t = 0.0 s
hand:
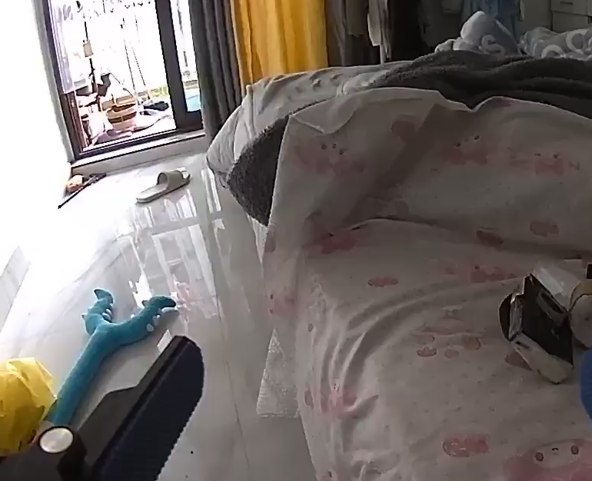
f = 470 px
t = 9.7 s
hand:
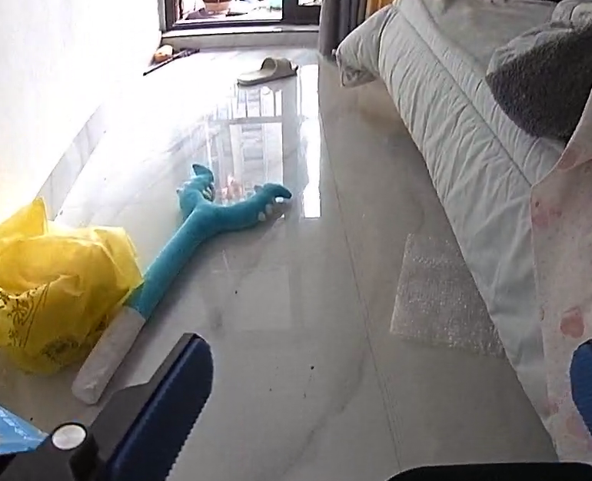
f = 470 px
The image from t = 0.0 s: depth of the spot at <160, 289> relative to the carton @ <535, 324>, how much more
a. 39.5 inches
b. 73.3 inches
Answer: a.
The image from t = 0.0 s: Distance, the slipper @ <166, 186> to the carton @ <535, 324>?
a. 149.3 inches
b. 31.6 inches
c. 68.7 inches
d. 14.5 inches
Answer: c.
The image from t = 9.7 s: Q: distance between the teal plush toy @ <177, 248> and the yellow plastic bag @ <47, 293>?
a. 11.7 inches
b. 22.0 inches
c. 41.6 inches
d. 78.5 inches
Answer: a.
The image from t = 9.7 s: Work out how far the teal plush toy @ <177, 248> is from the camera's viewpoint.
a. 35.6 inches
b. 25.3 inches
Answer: a.
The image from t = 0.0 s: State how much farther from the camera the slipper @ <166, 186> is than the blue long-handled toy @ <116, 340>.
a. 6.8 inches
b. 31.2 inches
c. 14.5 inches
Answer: b.
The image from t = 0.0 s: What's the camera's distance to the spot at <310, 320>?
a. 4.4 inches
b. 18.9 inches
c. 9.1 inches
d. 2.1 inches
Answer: b.
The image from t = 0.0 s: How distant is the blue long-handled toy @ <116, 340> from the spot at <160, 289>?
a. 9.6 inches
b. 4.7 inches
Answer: a.
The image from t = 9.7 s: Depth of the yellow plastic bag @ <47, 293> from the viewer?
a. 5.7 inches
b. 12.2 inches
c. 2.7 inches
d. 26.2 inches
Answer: d.
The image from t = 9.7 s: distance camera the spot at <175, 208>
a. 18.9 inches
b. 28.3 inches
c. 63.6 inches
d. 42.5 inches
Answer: d.
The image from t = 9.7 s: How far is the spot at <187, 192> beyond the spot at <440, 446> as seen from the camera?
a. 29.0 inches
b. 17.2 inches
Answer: b.
